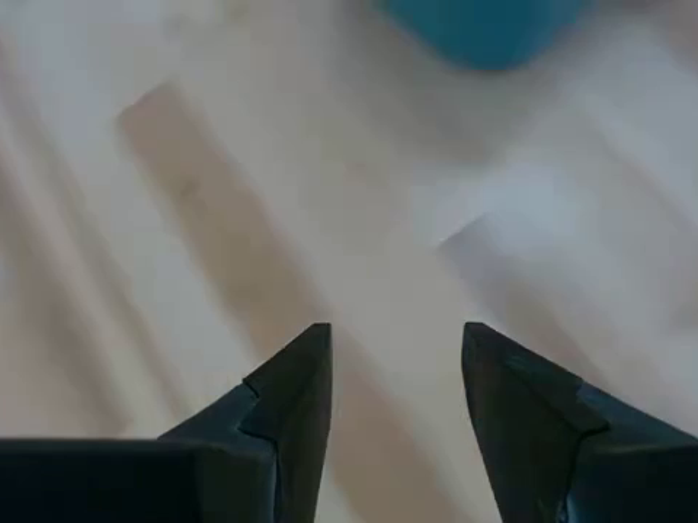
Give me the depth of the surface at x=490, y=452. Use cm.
8.7
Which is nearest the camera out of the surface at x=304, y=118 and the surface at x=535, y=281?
surface at x=535, y=281
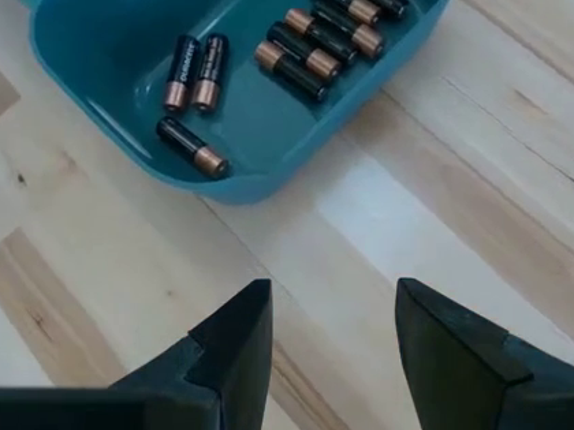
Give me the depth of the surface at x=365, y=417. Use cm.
22.1
